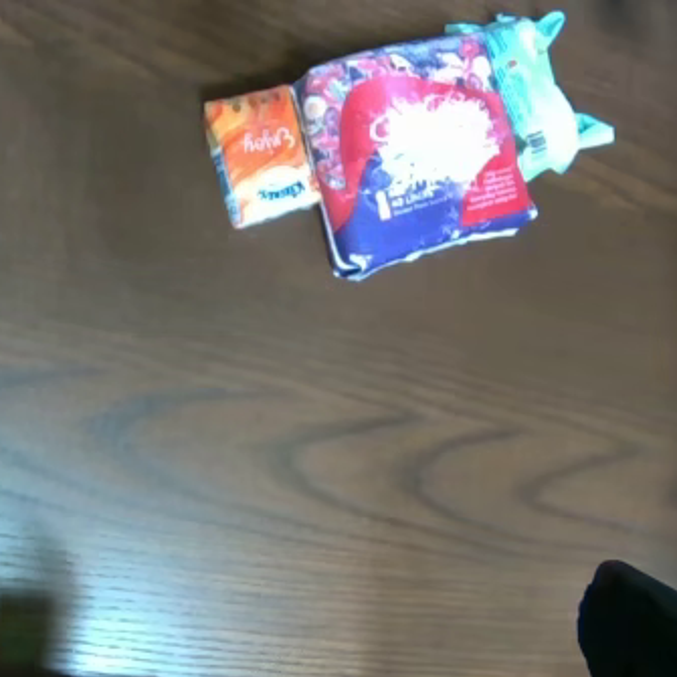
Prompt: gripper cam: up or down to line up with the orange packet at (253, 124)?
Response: up

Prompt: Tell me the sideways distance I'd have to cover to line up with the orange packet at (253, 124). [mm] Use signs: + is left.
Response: 7

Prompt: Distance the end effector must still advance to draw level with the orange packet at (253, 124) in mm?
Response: 337

